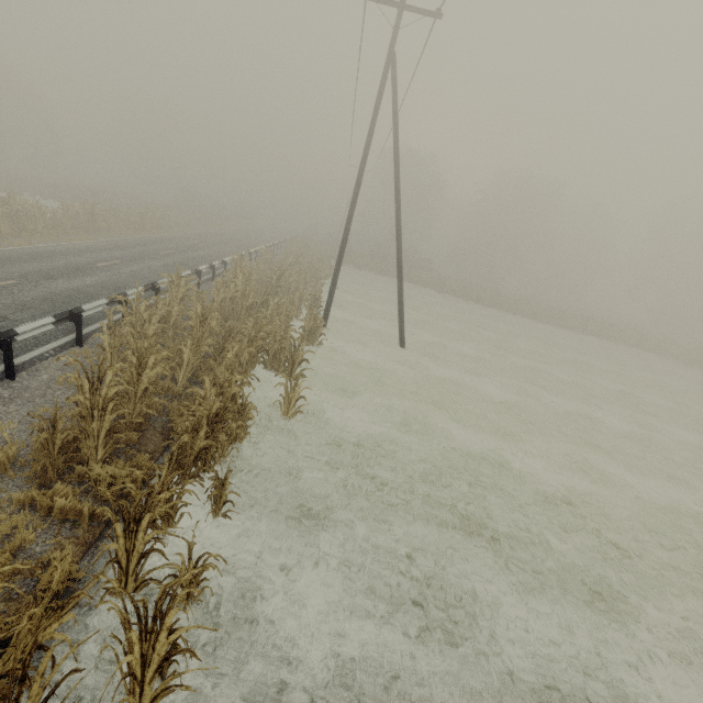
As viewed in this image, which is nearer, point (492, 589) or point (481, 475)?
point (492, 589)

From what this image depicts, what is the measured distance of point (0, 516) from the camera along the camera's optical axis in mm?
4484

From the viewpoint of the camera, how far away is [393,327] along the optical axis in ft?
71.0

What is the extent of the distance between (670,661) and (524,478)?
13.7 feet

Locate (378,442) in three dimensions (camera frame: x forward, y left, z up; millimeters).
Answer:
(9289, -711, -2395)

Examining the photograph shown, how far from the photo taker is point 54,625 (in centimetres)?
311

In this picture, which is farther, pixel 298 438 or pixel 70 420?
pixel 298 438

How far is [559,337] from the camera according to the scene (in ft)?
103

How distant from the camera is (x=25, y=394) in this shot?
6.83m

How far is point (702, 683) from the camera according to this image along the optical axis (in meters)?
5.38

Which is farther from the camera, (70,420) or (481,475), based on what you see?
(481,475)

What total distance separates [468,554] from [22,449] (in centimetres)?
782

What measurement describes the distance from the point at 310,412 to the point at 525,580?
602 centimetres

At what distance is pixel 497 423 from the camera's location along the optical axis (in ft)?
40.0

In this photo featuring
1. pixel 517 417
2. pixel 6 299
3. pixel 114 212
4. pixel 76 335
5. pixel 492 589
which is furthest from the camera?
pixel 114 212

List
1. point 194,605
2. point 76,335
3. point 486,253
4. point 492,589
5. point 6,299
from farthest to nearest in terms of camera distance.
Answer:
point 486,253 → point 6,299 → point 76,335 → point 492,589 → point 194,605

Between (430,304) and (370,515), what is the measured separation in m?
28.2

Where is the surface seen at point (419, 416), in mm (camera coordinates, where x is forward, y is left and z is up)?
(11211, -2155, -2085)

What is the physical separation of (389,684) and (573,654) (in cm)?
308
